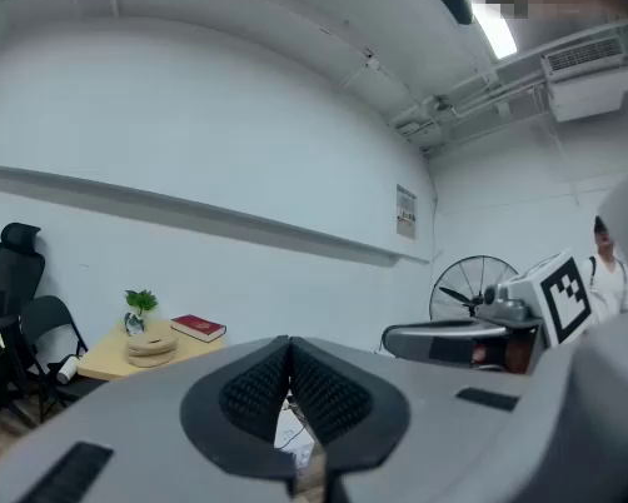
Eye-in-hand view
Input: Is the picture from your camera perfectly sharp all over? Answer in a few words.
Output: No, it's somewhat soft and blurry.
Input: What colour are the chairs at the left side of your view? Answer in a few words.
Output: Black.
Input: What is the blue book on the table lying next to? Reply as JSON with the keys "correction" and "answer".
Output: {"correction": "The book on the table is red, not blue.", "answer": "It is lying next to a beige rounded item and a small green plant."}
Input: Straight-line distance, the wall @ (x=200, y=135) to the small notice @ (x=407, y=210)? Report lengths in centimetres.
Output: About 219 centimeters.
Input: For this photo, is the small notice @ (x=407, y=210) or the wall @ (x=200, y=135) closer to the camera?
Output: The wall is closest.
